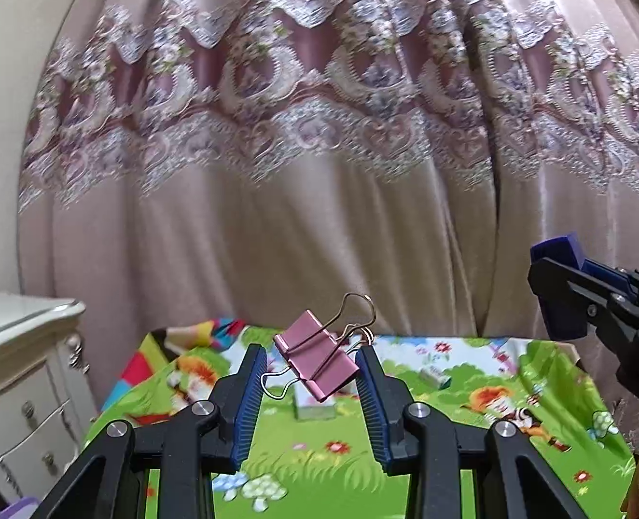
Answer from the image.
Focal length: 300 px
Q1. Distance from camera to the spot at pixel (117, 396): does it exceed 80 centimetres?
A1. nope

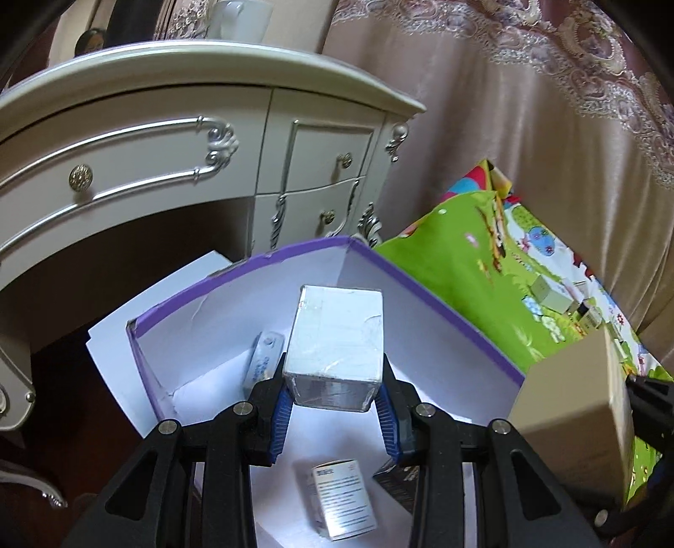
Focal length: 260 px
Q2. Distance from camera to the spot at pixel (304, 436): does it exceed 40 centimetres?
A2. nope

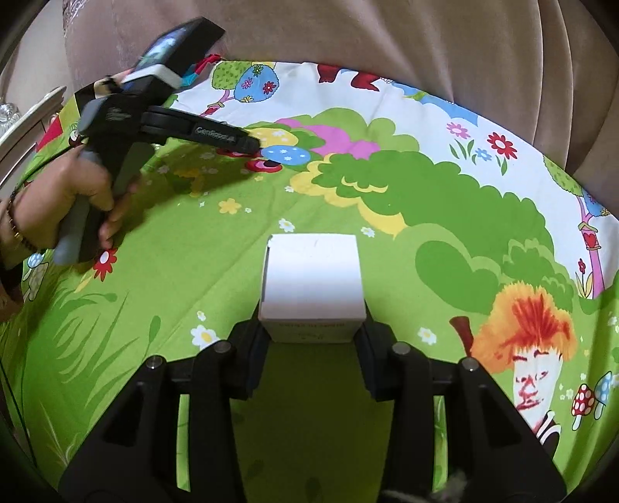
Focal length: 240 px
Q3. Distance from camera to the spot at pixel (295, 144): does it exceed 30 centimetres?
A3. nope

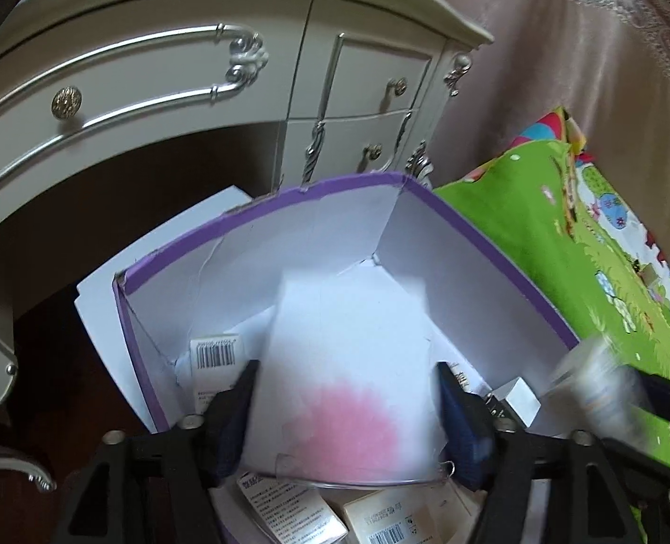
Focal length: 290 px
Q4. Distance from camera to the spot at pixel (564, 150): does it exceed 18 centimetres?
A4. yep

